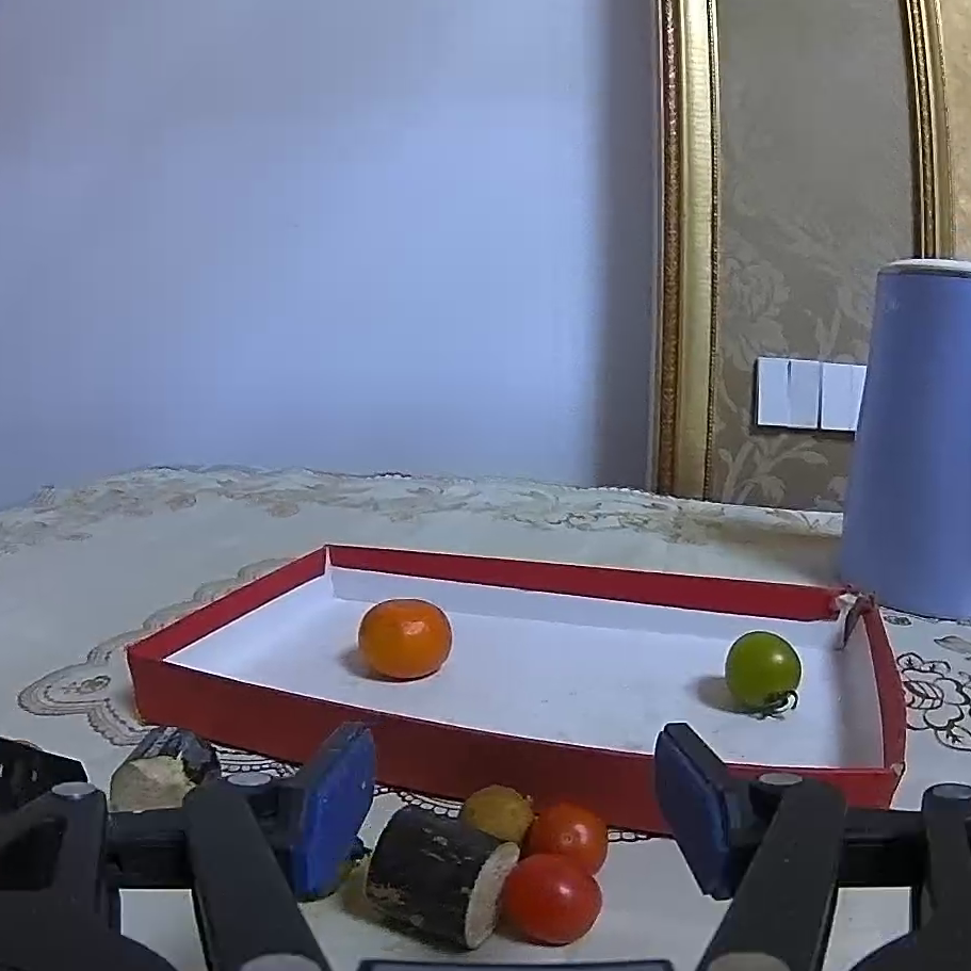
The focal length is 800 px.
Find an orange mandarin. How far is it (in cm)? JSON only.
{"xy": [405, 640], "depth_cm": 36.8}
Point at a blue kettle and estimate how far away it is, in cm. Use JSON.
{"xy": [947, 442], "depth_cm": 44.6}
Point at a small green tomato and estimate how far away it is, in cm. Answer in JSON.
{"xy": [762, 672], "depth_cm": 33.8}
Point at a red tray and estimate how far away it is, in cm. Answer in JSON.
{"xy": [526, 764], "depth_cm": 26.4}
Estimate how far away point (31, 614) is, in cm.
45.3
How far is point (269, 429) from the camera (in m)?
1.153
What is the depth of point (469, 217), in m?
1.058
